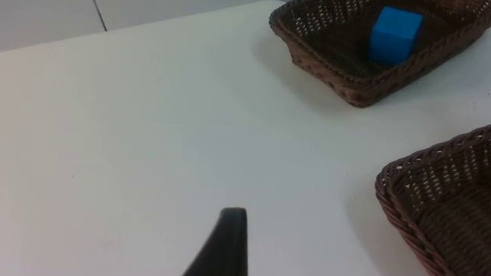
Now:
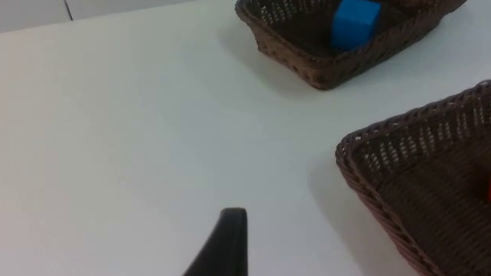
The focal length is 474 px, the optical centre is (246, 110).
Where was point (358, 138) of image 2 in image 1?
[399, 167]
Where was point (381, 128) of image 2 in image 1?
[424, 157]
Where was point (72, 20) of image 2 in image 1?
[105, 31]
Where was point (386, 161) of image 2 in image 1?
[428, 190]
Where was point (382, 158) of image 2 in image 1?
[425, 186]
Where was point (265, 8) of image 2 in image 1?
[300, 19]
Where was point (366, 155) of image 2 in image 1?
[407, 185]
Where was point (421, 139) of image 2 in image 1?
[466, 166]
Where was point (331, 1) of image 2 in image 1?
[368, 8]
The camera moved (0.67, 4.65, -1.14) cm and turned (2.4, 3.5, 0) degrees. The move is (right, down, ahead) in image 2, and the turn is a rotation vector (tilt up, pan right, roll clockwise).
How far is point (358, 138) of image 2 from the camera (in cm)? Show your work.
Match in image 1: (399, 167)
Lens distortion: small
Corrected for the turn = (399, 167) rotated by (-2.4, -3.5, 0) degrees = (368, 186)
Disparity in y = 186 − 138 = 48 px
Pixels from centre = 186 − 110 = 76 px
Depth = (focal length × move down − pixels from centre × move ahead) / disparity = (474 × 4.65 − 76 × (-1.14)) / 48 = (2204.1 − (-86.64)) / 48 = 2290.74 / 48 = 47.7 cm
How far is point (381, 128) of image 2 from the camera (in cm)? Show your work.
Match in image 1: (424, 157)
Lens distortion: small
Corrected for the turn = (424, 157) rotated by (-2.4, -3.5, 0) degrees = (392, 176)
Disparity in y = 176 − 128 = 48 px
Pixels from centre = 176 − 110 = 66 px
Depth = (focal length × move down − pixels from centre × move ahead) / disparity = (474 × 4.65 − 66 × (-1.14)) / 48 = (2204.1 − (-75.24)) / 48 = 2279.34 / 48 = 47.5 cm
